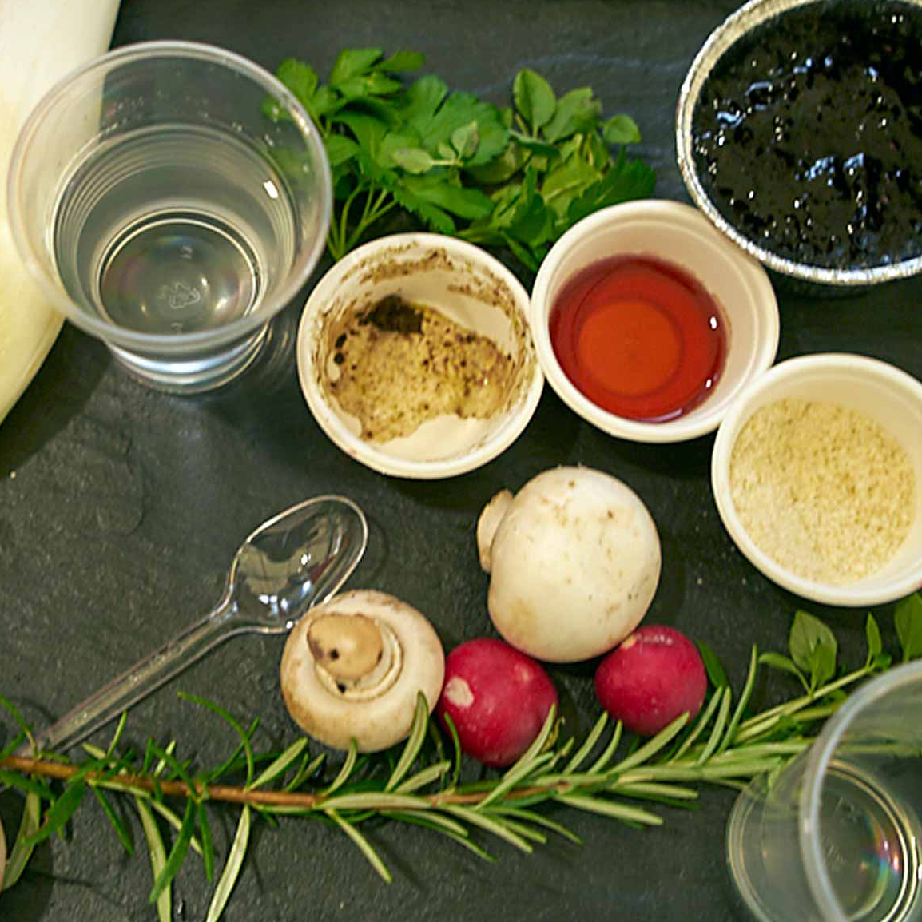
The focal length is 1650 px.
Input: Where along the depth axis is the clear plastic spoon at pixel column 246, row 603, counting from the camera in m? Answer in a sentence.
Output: It's about 0.394 m away.
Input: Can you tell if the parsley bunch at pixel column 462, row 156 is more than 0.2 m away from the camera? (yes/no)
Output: yes
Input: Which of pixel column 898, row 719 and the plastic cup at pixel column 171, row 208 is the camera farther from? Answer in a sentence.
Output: The plastic cup at pixel column 171, row 208 is farther.
